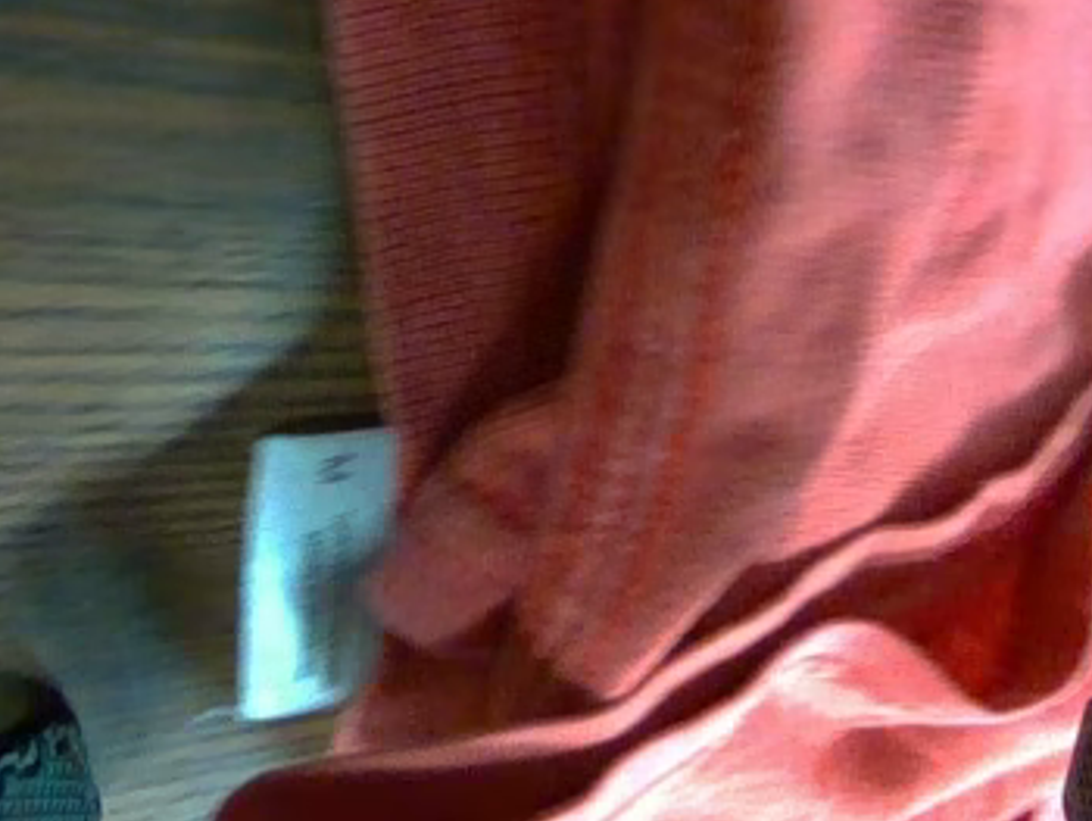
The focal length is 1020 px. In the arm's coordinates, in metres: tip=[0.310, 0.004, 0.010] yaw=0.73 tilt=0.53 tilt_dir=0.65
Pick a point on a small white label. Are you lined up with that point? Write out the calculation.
Small white label: pixel (310, 569)
Spot straight below the gripper: (548, 716)
Offset right in the picture ≈ -0.017 m
Offset up in the picture ≈ 0.011 m
Picture right, in the arm's axes = (cos(yaw), sin(yaw)) = (cos(0.73), sin(0.73)) = (0.745, 0.667)
Picture up, in the arm's axes = (-sin(yaw), cos(yaw)) = (-0.667, 0.745)
Move = offset right * picture right + offset up * picture up = -0.017 * (0.745, 0.667) + 0.011 * (-0.667, 0.745) = (-0.020, -0.003) m
Target = tip + move = (0.310, 0.004) + (-0.020, -0.003) = (0.290, 0.001) m
Length of the move = sqrt((-0.020)^2 + (-0.003)^2) = 0.02022 m
Lined up (within 0.02 m)? 0.02022 >= 0.02, so no
